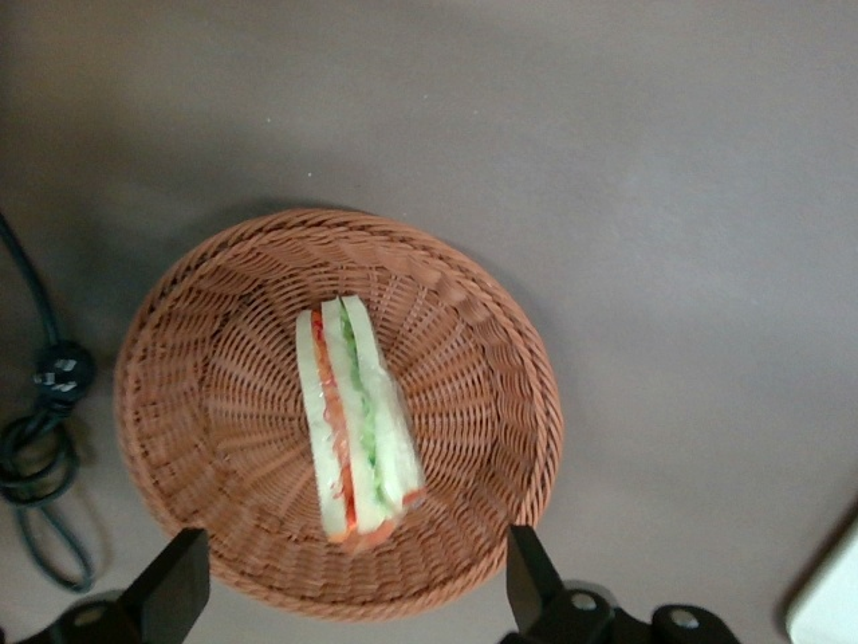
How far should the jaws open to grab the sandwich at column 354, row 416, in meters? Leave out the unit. 0.058
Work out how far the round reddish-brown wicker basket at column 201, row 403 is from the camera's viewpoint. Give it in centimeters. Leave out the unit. 38.7
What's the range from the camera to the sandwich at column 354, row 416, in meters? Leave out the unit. 0.301
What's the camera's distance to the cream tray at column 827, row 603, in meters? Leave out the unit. 0.419
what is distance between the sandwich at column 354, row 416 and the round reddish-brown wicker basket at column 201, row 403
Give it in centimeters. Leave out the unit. 15.4
